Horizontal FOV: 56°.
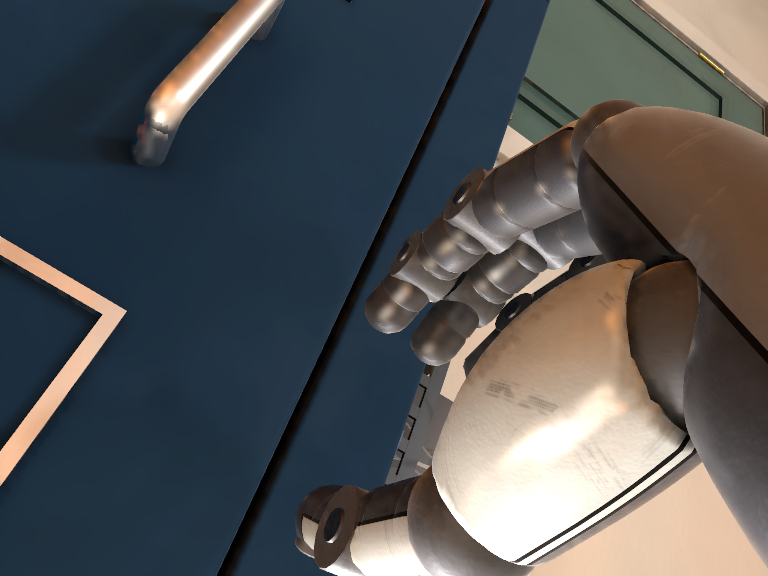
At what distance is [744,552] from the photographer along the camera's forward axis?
1297 mm

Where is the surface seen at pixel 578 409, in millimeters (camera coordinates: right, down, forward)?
(20, 13, 76)

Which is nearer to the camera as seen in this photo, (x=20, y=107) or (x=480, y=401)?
(x=480, y=401)

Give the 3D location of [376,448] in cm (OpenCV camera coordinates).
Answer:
(-0.3, 5.4, 24.6)

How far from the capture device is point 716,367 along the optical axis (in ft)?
0.215

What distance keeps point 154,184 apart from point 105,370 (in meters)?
0.071

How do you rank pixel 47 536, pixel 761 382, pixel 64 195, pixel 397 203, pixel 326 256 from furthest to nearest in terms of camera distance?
1. pixel 397 203
2. pixel 326 256
3. pixel 64 195
4. pixel 47 536
5. pixel 761 382

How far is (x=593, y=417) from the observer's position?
0.075 meters

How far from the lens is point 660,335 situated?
0.240 feet

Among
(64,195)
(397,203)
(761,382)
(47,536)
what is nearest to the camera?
(761,382)

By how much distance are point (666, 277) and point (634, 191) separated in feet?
0.055

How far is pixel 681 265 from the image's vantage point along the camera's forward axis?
0.253 feet

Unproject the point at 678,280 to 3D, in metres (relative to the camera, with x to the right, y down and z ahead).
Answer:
(0.031, -0.001, 0.075)

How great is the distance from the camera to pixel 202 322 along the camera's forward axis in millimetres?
235

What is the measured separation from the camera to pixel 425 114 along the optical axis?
1.128 ft

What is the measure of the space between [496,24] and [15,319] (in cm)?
31.4

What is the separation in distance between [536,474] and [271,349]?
6.76 inches

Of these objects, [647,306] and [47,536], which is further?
[47,536]

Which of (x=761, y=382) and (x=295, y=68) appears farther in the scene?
(x=295, y=68)

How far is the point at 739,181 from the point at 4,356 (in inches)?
7.51

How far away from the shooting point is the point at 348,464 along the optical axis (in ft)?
0.781

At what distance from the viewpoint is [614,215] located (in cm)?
9.1

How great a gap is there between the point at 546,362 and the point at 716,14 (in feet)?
8.930
